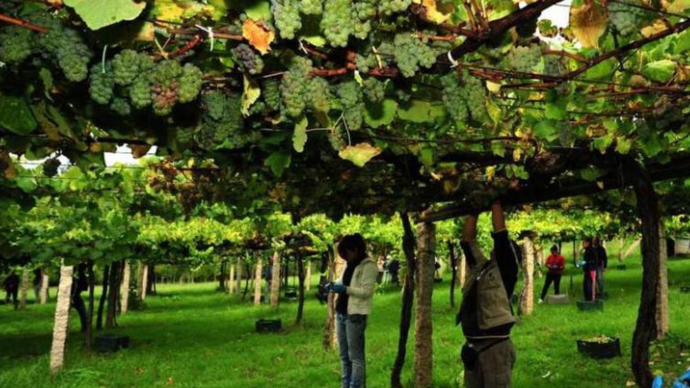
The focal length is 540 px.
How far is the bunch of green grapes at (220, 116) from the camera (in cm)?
226.4
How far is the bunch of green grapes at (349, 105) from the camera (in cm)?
212.3
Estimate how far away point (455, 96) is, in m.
2.223
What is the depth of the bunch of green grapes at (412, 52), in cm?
188.1
